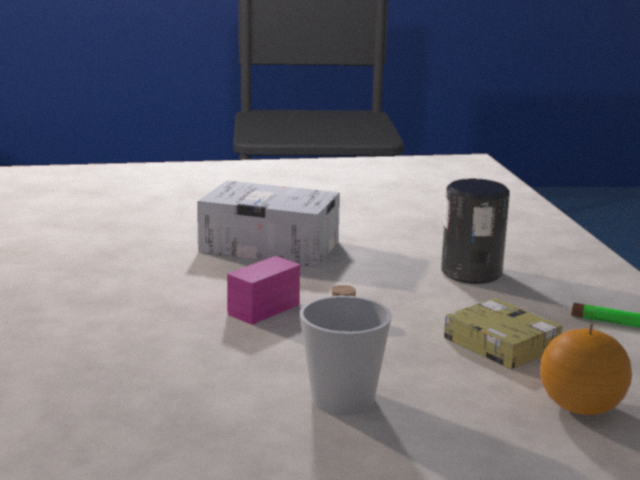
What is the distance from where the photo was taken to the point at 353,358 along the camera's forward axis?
0.837m

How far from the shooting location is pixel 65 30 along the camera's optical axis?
11.496 feet

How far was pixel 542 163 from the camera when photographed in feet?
12.414

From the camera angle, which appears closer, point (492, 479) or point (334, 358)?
point (492, 479)

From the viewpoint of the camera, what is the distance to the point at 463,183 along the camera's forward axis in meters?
1.161

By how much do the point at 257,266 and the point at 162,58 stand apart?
2.633 meters

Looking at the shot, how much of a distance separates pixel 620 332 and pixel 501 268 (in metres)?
0.175

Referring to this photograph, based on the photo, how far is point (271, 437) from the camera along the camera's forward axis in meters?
0.827

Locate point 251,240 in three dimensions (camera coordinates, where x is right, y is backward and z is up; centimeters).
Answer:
(-8.4, -121.2, -0.1)

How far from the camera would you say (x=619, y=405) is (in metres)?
0.891

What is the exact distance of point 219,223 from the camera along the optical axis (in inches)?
47.91

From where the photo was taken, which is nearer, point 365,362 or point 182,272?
point 365,362

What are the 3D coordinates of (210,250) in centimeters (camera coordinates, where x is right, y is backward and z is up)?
(-13.7, -123.3, -1.3)

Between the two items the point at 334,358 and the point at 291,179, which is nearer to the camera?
the point at 334,358

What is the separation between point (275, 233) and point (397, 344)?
0.265m

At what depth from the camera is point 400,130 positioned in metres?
3.705

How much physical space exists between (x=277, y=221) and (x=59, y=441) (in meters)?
0.454
